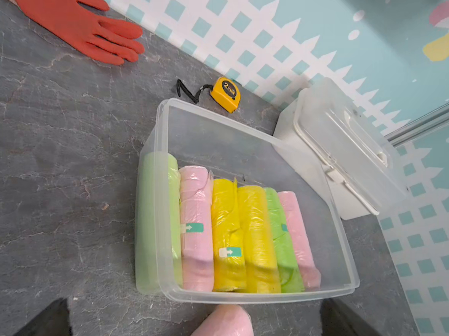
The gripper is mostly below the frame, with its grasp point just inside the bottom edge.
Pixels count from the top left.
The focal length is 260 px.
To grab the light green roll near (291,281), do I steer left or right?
Right.
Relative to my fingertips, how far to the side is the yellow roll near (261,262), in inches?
Right: 3.4 in.
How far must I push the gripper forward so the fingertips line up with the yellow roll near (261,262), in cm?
17.2 cm.
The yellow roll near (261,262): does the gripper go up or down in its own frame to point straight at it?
Down.
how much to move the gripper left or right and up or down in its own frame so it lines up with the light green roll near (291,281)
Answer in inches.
Right: 5.1 in / down: 7.1 in.
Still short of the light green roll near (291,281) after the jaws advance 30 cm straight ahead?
No.
